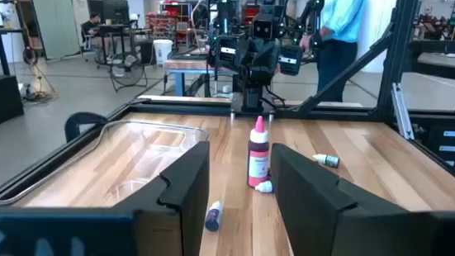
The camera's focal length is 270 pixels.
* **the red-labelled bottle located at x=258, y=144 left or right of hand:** right
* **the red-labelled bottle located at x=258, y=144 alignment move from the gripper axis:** 4.7 cm right; 13.7 cm down
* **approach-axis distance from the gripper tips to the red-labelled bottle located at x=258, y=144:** 27.7 cm
